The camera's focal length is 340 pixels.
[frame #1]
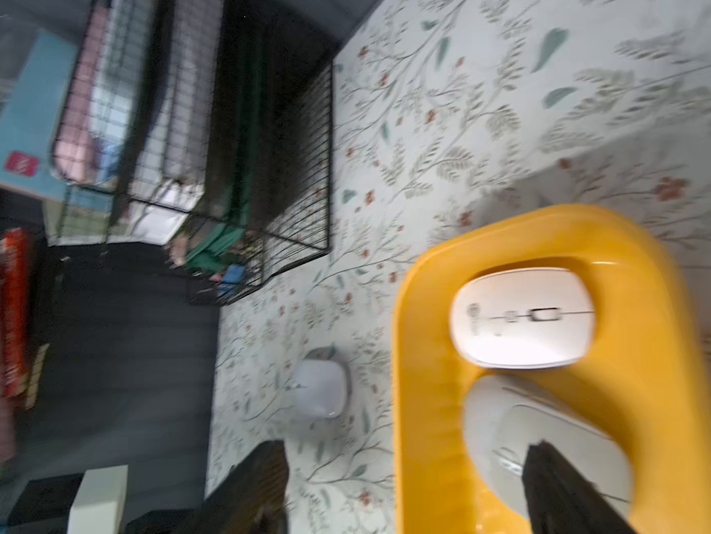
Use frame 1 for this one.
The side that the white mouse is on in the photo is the right.
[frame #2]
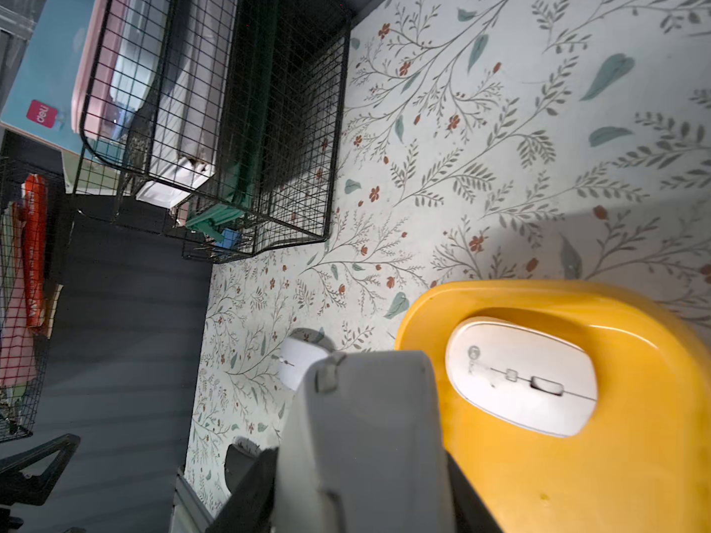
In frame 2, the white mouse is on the right.
